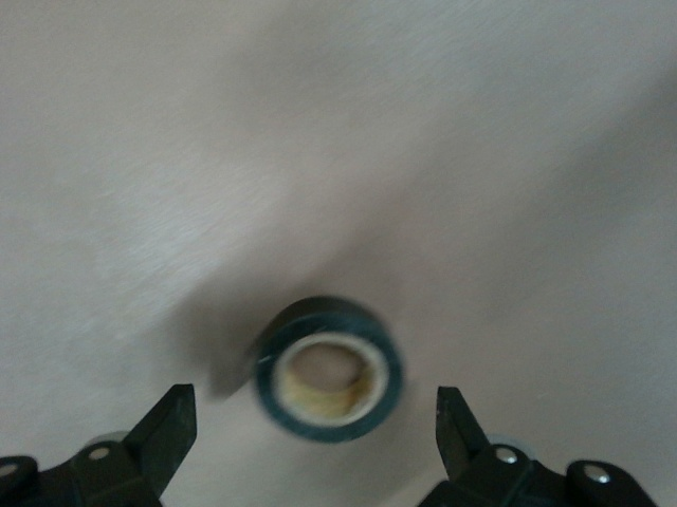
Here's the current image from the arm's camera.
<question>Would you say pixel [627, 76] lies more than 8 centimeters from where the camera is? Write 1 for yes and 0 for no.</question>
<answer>1</answer>
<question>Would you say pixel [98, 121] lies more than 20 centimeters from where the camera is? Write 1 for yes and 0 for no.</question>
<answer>0</answer>
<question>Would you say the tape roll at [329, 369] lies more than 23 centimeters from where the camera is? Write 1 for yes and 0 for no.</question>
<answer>0</answer>
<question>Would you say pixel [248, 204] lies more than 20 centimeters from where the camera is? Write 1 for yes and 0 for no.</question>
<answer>0</answer>
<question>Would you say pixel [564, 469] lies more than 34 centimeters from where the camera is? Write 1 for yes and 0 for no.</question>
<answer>0</answer>
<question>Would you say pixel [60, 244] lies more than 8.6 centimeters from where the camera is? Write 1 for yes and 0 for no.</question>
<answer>1</answer>
